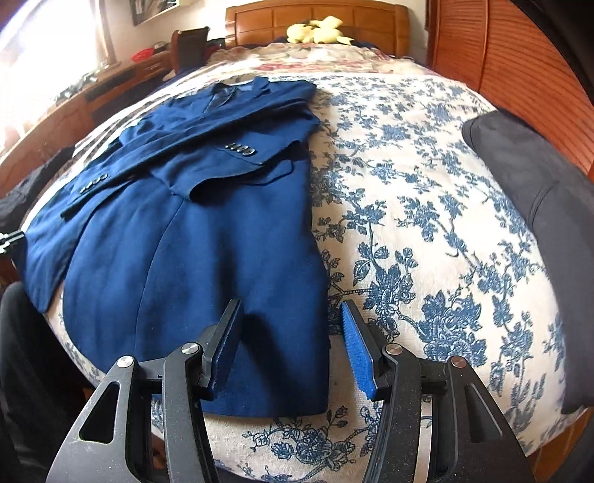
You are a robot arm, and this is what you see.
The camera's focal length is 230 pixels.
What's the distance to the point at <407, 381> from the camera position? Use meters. around 0.056 m
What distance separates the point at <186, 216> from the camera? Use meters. around 0.175 m
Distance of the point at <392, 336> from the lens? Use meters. around 0.107 m
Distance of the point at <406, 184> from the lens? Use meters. around 0.209 m
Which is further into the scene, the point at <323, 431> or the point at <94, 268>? the point at <94, 268>
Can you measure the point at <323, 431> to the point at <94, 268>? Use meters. around 0.207 m
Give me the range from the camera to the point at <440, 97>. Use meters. around 0.387 m
